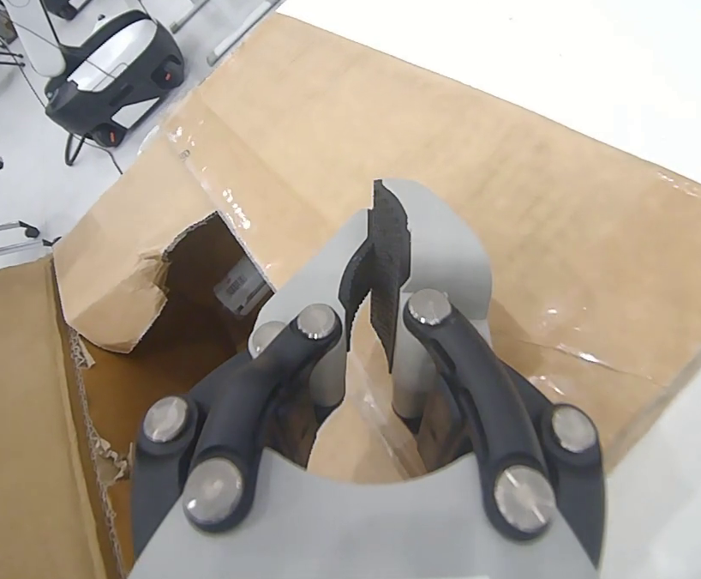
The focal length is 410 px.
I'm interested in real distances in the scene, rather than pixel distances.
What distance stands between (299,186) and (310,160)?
0.049ft

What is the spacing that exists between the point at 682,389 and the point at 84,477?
303mm

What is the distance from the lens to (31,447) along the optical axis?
0.21 metres

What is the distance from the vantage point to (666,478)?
0.713 ft

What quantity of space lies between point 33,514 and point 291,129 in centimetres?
20.4

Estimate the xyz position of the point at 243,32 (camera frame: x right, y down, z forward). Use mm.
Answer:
(-552, -1253, 1877)

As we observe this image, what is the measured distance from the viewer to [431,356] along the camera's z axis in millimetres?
82

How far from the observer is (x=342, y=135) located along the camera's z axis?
199mm

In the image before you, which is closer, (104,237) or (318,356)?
(318,356)

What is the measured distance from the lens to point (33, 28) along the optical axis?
1603mm

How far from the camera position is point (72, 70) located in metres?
1.80

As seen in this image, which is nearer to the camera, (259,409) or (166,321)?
(259,409)

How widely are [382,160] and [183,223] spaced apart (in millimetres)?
123

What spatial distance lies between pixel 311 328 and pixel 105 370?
0.22 metres

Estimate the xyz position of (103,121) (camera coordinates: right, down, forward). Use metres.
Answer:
(-1.174, -0.773, 1.869)

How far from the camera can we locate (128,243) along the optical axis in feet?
0.83

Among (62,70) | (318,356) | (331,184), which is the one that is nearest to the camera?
(318,356)

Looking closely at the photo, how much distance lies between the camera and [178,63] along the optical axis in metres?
1.90

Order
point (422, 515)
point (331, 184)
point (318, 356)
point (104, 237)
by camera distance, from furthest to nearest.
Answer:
point (104, 237) > point (331, 184) > point (318, 356) > point (422, 515)

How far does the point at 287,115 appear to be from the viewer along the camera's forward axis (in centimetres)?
22.1

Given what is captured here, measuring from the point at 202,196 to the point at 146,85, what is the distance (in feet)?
6.75

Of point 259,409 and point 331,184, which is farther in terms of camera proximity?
point 331,184

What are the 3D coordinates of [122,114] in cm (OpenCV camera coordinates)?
(-114.8, -85.4, 197.7)
